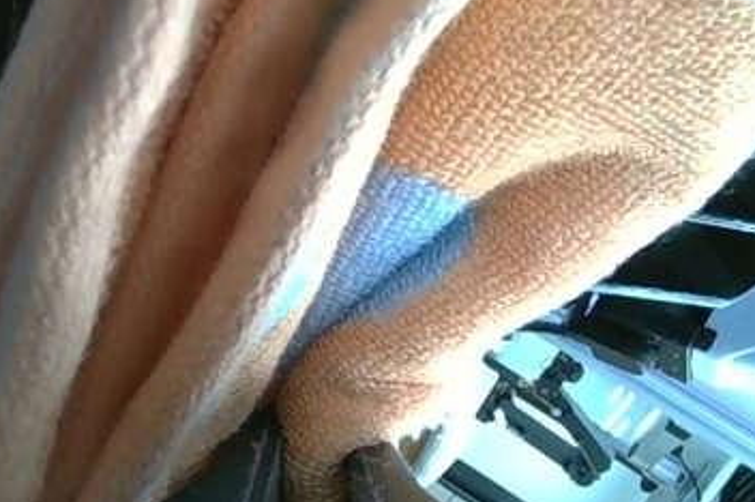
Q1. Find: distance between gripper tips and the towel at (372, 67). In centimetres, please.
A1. approx 7.6 centimetres

